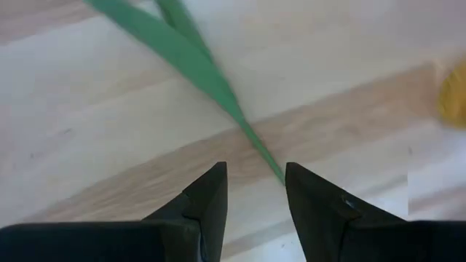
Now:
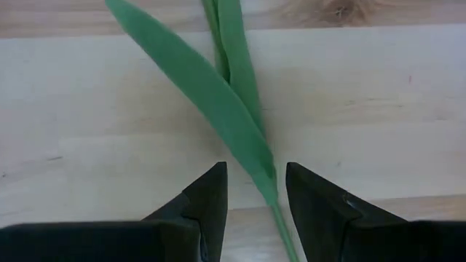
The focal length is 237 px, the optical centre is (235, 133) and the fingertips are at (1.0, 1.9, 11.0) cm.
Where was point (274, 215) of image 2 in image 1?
[246, 135]
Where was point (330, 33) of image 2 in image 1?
out of view
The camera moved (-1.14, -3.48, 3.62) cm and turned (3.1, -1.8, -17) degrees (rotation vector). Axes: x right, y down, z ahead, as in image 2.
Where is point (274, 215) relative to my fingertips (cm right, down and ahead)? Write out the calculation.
Match in image 1: (246, 135)
Lens distortion: small
Corrected for the turn = (246, 135) rotated by (-3.1, 1.8, 17) degrees = (250, 152)
Parallax in y = 152 - 215 = -63 px
Pixels from centre = 152 - 133 = 19 px
Depth = (focal length * move down - pixels from centre * move ahead) / parallax = (237 * (-3.48) - 19 * 3.62) / (-63) = (-824.76 - 68.78) / (-63) = -893.54 / (-63) = 14.2 cm
Right of the camera = (x - centre x) * depth / focal length = (274 - 235) * 14.2 / 237 = 2.3 cm
Down from the camera = (y - centre y) * depth / focal length = (215 - 133) * 14.2 / 237 = 4.9 cm
From the fingertips = (right, down, depth) - fingertips = (2.3, 4.9, 14.2) - (1.0, 1.9, 11.0) = (1.3, 3.0, 3.2) cm
Between the fingers? no
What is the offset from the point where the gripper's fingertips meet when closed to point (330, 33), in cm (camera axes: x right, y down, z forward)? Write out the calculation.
Match in image 1: out of view, so can't triangulate
Depth by eye ≈ 10.3 cm
Right of the camera = (x - centre x) * depth / focal length = (330 - 235) * 10.3 / 237 = 4.1 cm
Down from the camera = (y - centre y) * depth / focal length = (33 - 133) * 10.3 / 237 = -4.3 cm
From the fingertips = (right, down, depth) - fingertips = (4.1, -4.3, 10.3) - (1.0, 1.9, 11.0) = (3.1, -6.2, -0.7) cm
Between the fingers? no
